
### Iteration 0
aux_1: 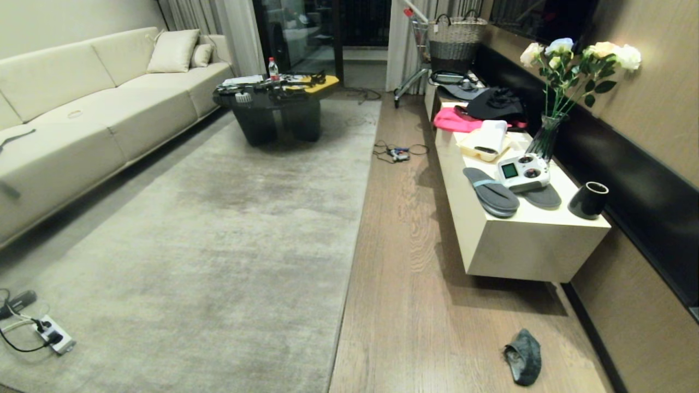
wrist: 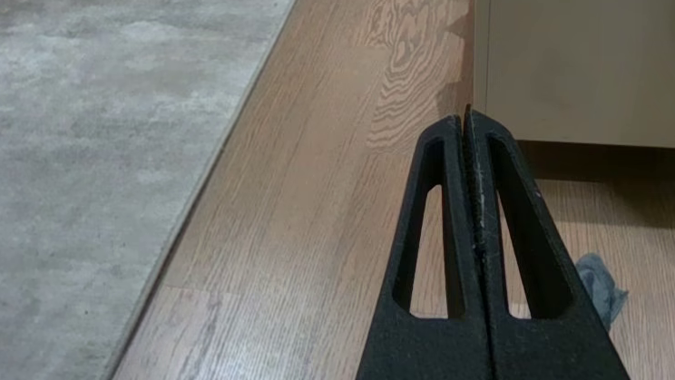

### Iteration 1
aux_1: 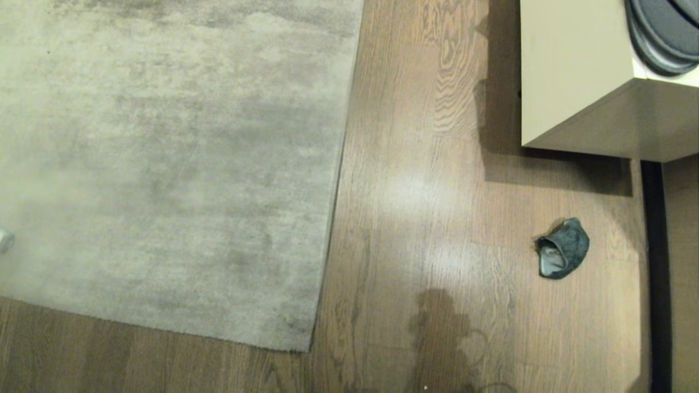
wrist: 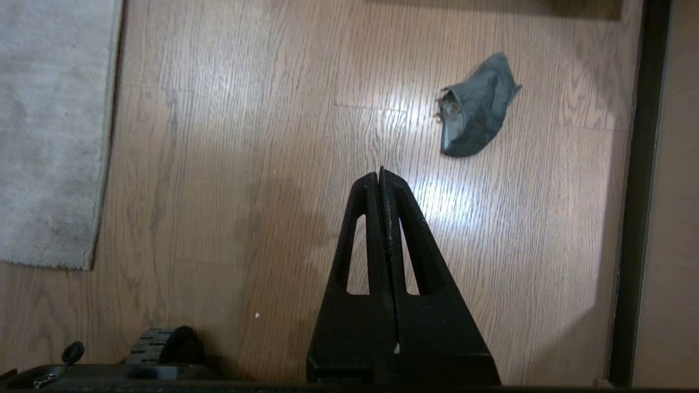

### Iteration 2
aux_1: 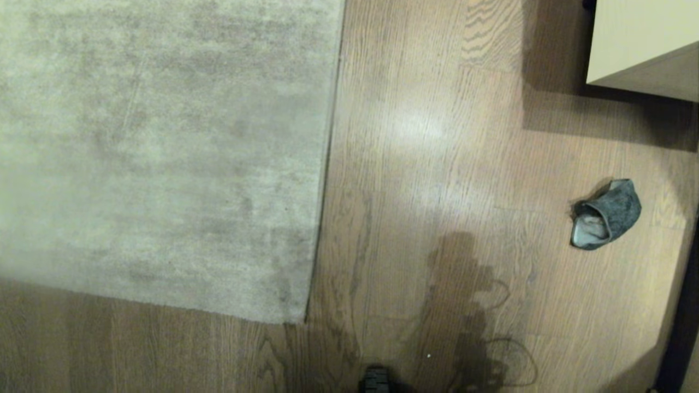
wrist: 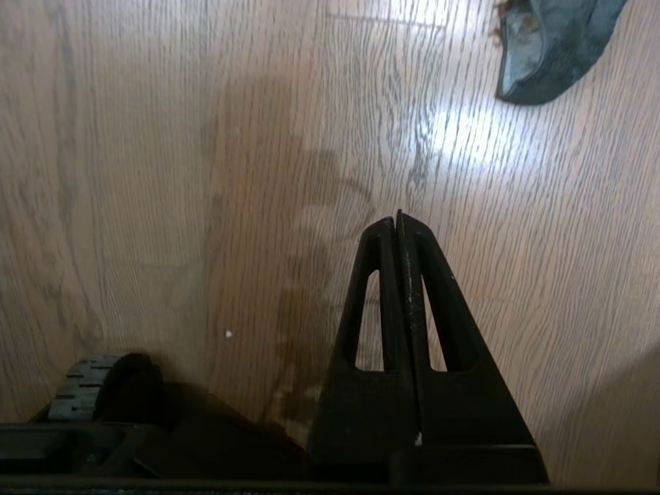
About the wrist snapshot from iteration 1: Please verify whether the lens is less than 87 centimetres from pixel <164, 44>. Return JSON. {"estimate": true}
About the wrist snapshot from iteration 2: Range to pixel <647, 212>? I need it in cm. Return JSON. {"estimate_cm": 49.4}
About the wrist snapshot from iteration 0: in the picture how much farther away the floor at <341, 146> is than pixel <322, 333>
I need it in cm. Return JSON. {"estimate_cm": 23.5}
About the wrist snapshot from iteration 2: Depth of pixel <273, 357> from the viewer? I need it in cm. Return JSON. {"estimate_cm": 58.3}
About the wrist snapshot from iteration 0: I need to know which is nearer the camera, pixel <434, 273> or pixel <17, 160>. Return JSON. {"estimate": "pixel <434, 273>"}
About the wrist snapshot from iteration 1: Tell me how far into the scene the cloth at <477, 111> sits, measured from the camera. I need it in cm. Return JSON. {"estimate_cm": 54.4}
